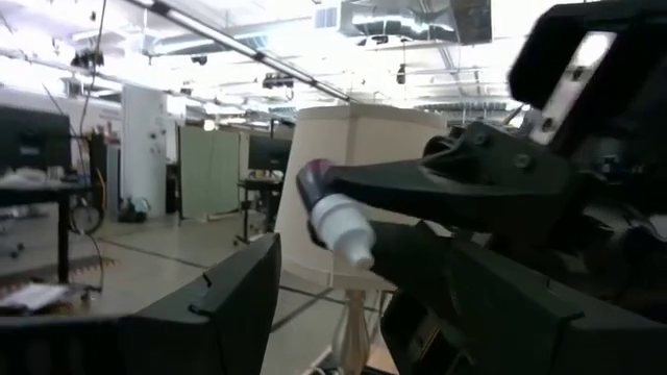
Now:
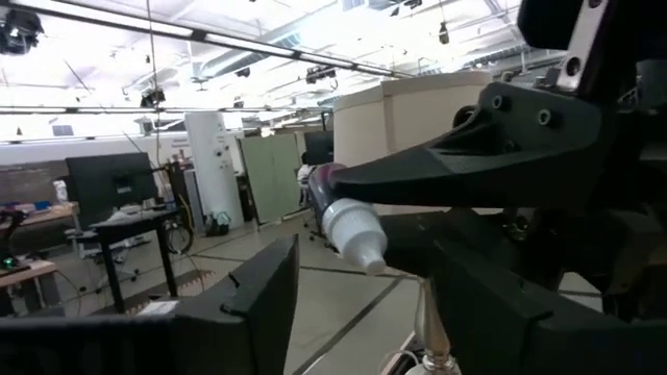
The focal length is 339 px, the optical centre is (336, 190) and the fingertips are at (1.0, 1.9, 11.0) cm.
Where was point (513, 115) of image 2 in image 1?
[492, 153]
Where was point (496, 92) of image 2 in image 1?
[480, 130]
